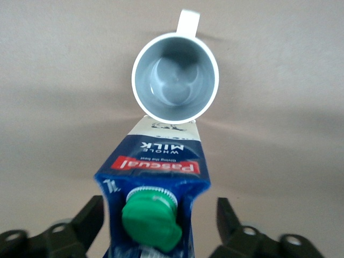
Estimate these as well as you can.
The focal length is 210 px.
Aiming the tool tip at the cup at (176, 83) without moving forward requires 1.3 centimetres to the right and 11.5 centimetres up.
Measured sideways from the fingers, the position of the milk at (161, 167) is 0.3 centimetres to the right.
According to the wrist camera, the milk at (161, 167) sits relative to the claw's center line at 4.3 centimetres up.
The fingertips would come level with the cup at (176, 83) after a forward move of 12.0 centimetres.
